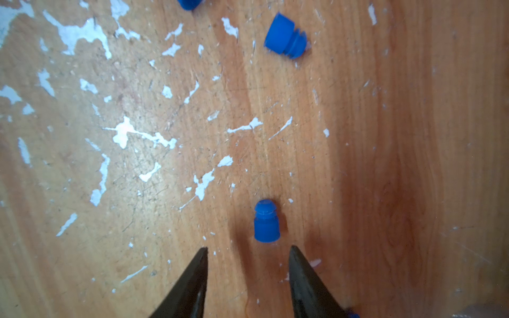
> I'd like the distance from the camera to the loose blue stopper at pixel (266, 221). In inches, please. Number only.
4.3
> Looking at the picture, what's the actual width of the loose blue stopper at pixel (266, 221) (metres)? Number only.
0.016
